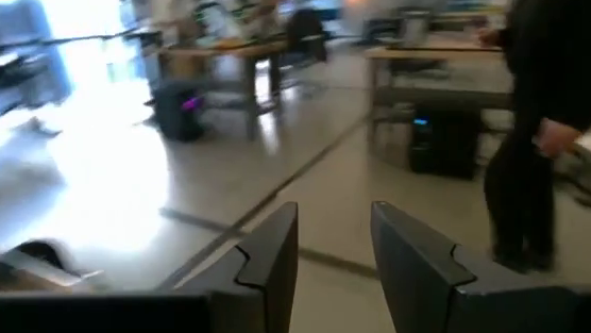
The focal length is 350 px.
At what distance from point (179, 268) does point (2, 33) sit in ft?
10.98

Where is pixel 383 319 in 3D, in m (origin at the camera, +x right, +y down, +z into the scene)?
(0.356, 0.621, 1.400)

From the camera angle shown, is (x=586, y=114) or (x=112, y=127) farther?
(x=112, y=127)

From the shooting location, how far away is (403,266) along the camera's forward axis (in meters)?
0.08

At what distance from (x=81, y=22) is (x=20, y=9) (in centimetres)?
49.9

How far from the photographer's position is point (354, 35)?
14.823 ft

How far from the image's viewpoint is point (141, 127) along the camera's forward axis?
13.089 feet

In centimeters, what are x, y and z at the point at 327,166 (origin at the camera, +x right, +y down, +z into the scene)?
(26.1, -0.1, 279.2)

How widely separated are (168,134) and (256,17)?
1489 mm

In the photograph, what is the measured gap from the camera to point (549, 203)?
1.40 meters

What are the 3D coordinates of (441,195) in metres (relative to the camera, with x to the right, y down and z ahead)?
(0.977, 0.191, 2.288)

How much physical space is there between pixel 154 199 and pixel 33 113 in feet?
7.92

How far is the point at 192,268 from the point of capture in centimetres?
177.1

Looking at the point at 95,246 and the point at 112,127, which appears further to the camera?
the point at 112,127

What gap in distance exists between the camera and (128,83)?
4177 mm

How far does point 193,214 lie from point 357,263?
1106mm

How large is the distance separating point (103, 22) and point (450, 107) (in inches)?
145.55

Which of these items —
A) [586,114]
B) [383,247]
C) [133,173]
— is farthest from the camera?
[133,173]

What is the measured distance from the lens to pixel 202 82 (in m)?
3.41

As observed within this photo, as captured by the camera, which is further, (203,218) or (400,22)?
(400,22)

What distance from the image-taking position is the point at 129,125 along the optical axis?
13.305 feet

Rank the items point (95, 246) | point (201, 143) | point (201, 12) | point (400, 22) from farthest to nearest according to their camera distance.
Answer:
point (201, 143) > point (201, 12) > point (400, 22) > point (95, 246)

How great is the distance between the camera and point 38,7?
3558 millimetres
